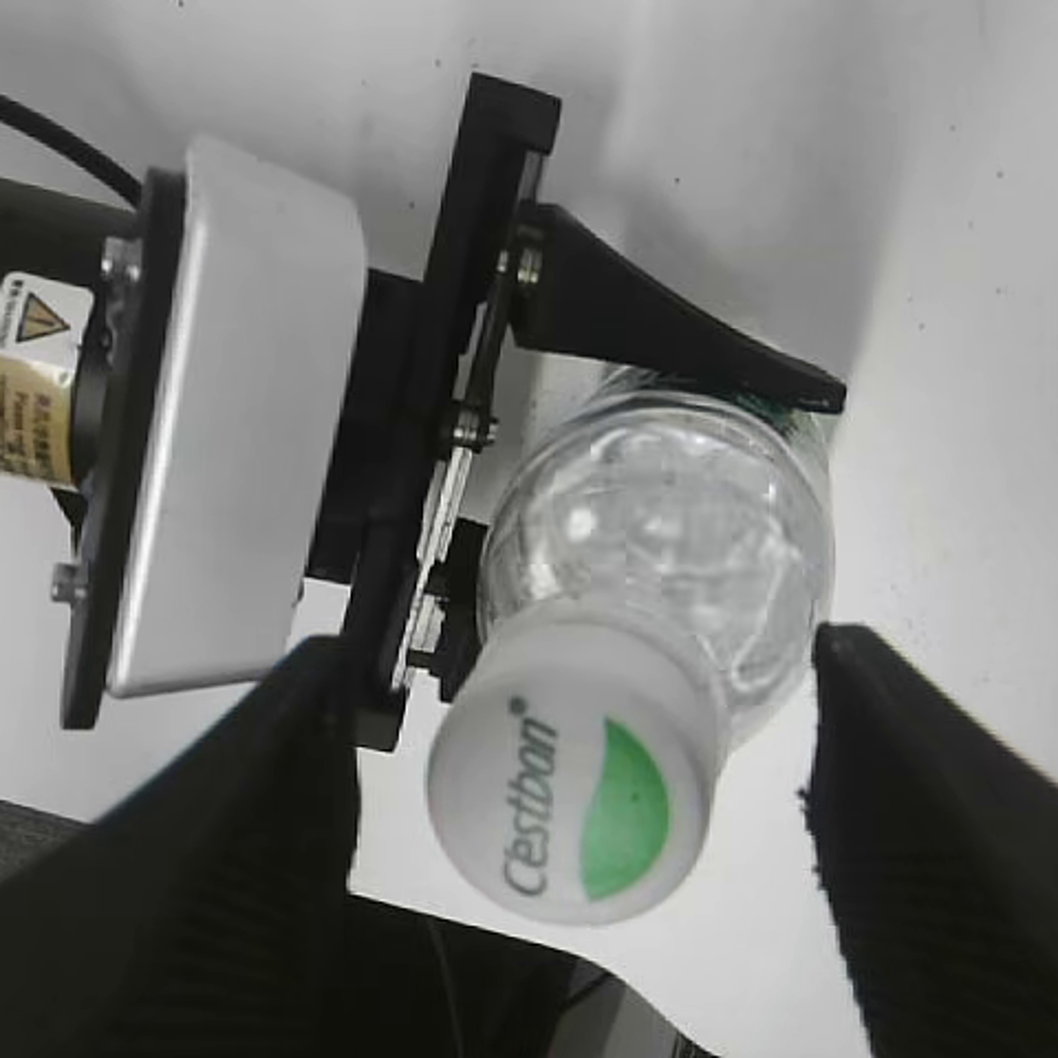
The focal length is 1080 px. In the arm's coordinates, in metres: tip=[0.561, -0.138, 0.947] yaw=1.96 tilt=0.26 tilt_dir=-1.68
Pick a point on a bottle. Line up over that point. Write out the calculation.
Bottle: pixel (668, 541)
Going straight down, the gripper lands at: (584, 715)
Error right in the image ~ 0.004 m
Error up in the image ~ 0.005 m
Image right, in the arm's axes = (cos(yaw), sin(yaw)) = (cos(1.96), sin(1.96)) = (-0.379, 0.925)
Image up, in the arm's axes = (-sin(yaw), cos(yaw)) = (-0.925, -0.379)
Move = error right * image right + error up * image up = 0.004 * (-0.379, 0.925) + 0.005 * (-0.925, -0.379) = (-0.006, 0.002) m
Goal = tip + move = (0.561, -0.138) + (-0.006, 0.002) = (0.555, -0.136) m
Length of the move = sqrt((-0.006)**2 + 0.002**2) = 0.006 m
Already lined up (within 0.02 m)? 0.006 < 0.02, so yes
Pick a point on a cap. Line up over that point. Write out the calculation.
Cap: pixel (571, 790)
Going straight down, the gripper lands at: (584, 715)
Error right in the image ~ 0.001 m
Error up in the image ~ -0.004 m
Image right, in the arm's axes = (cos(yaw), sin(yaw)) = (cos(1.96), sin(1.96)) = (-0.379, 0.925)
Image up, in the arm's axes = (-sin(yaw), cos(yaw)) = (-0.925, -0.379)
Move = error right * image right + error up * image up = 0.001 * (-0.379, 0.925) + (-0.004) * (-0.925, -0.379) = (0.003, 0.002) m
Goal = tip + move = (0.561, -0.138) + (0.003, 0.002) = (0.564, -0.136) m
Length of the move = sqrt(0.003**2 + 0.002**2) = 0.004 m
Already lined up (within 0.02 m)? 0.004 < 0.02, so yes
